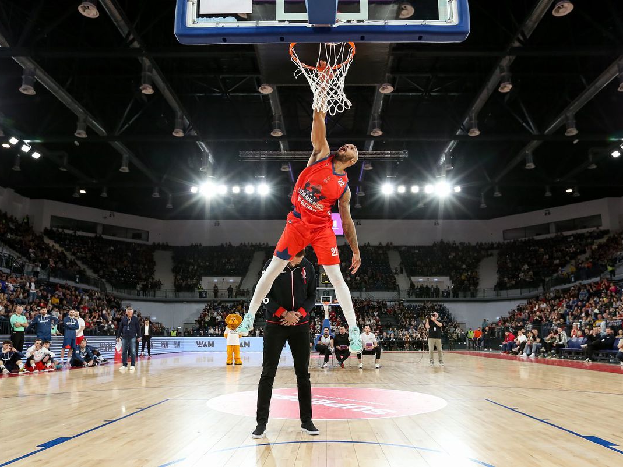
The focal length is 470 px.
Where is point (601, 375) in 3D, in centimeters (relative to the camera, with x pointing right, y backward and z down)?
(707, -1120, 345)

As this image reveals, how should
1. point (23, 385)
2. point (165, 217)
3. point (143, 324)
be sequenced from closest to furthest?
point (23, 385), point (143, 324), point (165, 217)

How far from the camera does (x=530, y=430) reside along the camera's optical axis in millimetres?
4985

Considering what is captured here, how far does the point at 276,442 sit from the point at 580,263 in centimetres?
3011

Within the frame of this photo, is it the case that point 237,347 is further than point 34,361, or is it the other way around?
point 237,347

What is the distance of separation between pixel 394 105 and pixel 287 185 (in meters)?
10.1

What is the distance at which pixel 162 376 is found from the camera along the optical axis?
11.8 m

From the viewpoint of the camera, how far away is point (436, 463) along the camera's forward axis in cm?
378

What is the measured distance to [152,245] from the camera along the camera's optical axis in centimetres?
3713

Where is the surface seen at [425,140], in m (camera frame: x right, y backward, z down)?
(4.28, -17.48, -3.50)

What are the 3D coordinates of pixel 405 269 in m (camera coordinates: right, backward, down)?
(7.43, -36.56, 2.81)

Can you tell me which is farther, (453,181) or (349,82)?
(453,181)

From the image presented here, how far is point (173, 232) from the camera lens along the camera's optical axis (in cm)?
3835

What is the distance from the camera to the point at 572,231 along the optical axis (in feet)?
108

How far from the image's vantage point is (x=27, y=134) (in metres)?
18.0

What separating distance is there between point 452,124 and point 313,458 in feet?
53.6

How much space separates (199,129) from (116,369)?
29.5 feet

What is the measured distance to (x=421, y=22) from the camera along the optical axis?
4.95 metres

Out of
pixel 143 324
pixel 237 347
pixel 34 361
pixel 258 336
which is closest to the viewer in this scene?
pixel 34 361

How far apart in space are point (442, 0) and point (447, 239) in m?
33.9

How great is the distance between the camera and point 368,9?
5.06m

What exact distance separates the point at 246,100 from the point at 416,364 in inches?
457
